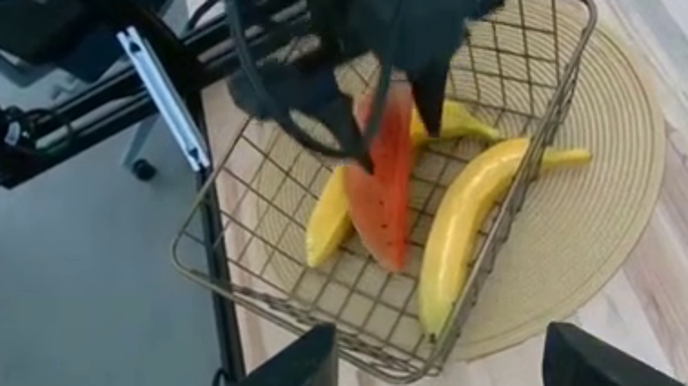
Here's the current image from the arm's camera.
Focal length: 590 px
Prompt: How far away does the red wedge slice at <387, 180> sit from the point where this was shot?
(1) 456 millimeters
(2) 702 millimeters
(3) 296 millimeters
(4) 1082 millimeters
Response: 1

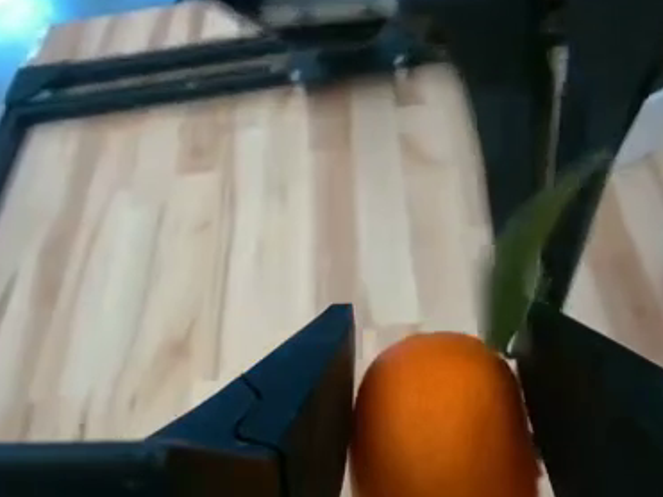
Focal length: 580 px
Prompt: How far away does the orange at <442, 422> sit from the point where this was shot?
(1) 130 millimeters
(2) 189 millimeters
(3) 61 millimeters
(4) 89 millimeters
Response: 4

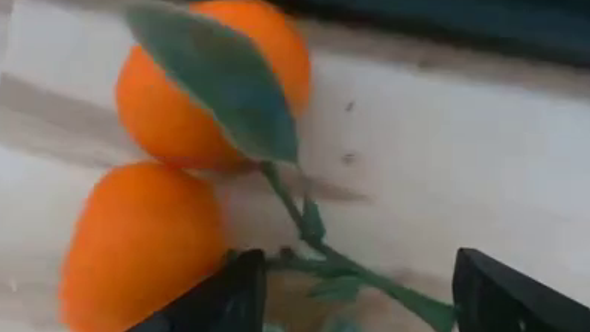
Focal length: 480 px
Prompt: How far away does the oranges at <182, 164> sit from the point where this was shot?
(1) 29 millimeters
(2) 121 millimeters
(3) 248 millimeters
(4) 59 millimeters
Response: 2

